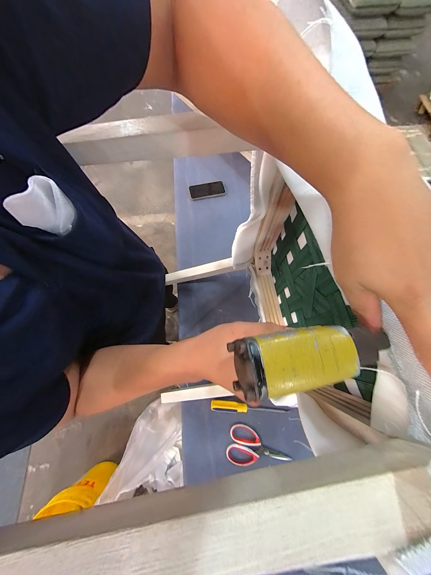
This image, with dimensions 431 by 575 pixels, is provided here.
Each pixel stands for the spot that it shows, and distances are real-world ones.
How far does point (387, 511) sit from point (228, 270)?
626 millimetres

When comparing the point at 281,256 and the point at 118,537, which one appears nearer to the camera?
the point at 118,537

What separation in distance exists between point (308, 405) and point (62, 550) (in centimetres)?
33.3

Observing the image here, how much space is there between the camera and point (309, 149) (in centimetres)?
15.9

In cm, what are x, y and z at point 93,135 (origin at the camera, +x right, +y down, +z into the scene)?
(-16.2, -20.2, 25.3)

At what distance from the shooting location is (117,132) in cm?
25.5

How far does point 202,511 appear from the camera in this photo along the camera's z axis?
13.3cm

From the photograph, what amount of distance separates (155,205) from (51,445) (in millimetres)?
1879

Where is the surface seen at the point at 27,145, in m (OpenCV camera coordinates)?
(-0.159, -0.120, 0.161)

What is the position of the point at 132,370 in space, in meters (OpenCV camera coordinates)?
(-0.118, 0.118, 0.272)

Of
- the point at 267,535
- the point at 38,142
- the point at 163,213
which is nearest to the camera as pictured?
the point at 267,535

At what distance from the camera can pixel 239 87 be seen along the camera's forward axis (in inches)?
6.54

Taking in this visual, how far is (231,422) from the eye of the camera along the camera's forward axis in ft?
1.99

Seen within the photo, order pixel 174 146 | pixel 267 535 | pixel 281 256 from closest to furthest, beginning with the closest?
pixel 267 535 < pixel 174 146 < pixel 281 256

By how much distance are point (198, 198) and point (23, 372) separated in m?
0.83

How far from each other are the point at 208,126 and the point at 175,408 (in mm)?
1209

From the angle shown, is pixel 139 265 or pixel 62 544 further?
pixel 139 265

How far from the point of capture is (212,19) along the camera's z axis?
160 mm

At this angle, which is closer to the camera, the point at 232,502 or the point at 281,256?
the point at 232,502

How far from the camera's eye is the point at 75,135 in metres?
0.25

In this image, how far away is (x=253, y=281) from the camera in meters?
0.65

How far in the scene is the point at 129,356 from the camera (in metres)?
0.29

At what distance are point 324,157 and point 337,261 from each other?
0.287 feet
